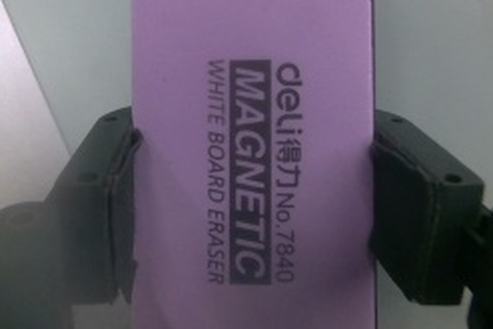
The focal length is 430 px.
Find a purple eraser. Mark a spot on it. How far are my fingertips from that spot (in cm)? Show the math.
Where the fingertips would meet: pixel (242, 146), depth ≈ 11.2 cm
Purple eraser: pixel (254, 102), depth ≈ 8.4 cm
Ahead = object depth - fingertip depth = 8.4 - 11.2 = -2.8 cm
Right of the fingertips ≈ 0.0 cm
Down from the fingertips ≈ -1.1 cm
Total distance = √(ahead² + right² + down²) = √((-2.8)² + 0.0² + (-1.1)²) = 3.0 cm
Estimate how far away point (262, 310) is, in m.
0.08
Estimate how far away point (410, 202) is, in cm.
7.3
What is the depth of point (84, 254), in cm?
7.2
